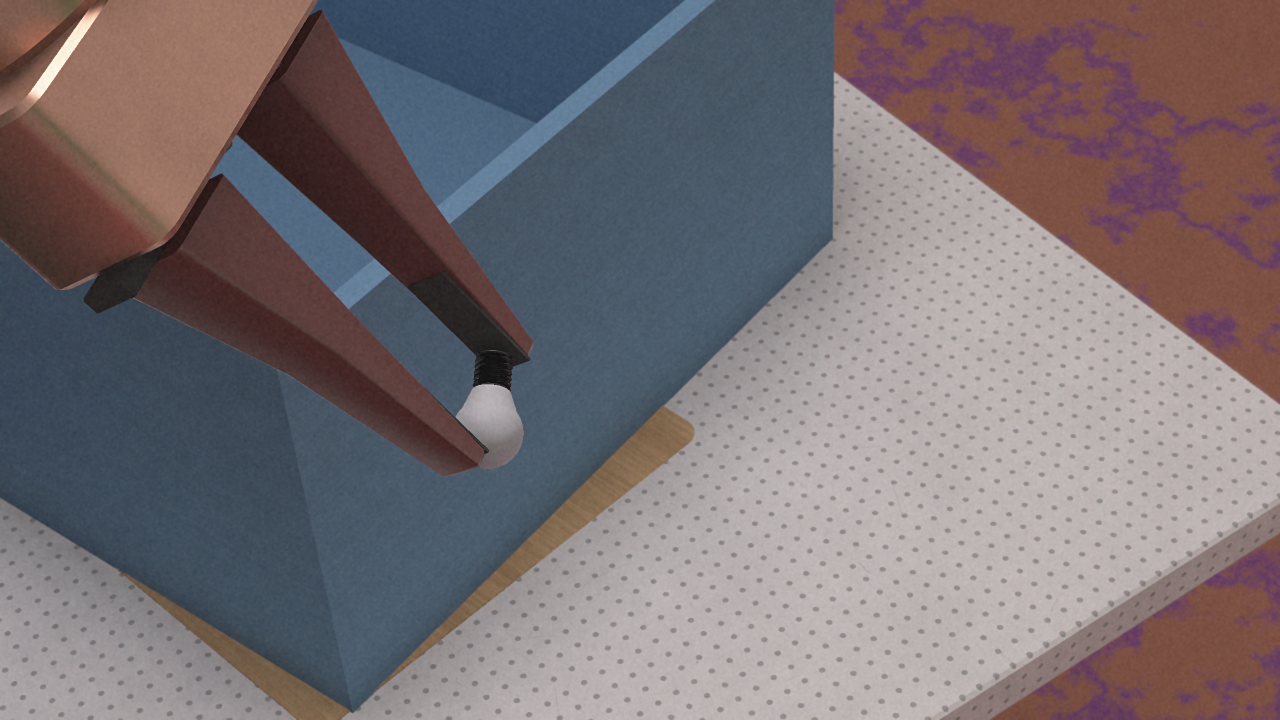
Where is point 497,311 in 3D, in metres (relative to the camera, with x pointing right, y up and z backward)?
(-0.043, 0.015, -0.705)

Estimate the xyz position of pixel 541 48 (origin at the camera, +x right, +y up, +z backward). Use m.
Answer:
(-0.056, 0.179, -1.329)

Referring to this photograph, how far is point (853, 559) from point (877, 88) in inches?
68.42

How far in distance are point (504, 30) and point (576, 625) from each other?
40.2 centimetres

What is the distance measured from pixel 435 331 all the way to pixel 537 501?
0.161m

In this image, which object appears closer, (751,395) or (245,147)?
(751,395)

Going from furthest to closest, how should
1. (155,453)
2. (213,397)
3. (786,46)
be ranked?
(786,46)
(155,453)
(213,397)

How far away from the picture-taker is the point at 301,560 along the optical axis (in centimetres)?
100.4

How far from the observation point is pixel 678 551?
1.128 meters

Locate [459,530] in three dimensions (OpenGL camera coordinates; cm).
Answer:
(-8.4, -7.9, -108.0)

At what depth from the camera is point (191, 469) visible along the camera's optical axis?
3.339 feet

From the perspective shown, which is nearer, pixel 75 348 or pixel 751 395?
pixel 75 348

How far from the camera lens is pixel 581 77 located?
4.339 ft

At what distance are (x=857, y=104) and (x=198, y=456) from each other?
52.7 centimetres

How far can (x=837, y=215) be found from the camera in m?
1.304

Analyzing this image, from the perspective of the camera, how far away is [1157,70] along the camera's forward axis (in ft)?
9.158

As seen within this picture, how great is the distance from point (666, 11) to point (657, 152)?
176mm

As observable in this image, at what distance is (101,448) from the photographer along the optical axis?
1.064 meters

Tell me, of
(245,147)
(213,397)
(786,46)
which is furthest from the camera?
(245,147)

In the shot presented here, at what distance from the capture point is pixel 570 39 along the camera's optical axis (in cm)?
130.8

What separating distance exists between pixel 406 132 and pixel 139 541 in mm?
365

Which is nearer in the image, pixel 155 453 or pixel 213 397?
pixel 213 397

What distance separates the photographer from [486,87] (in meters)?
1.383
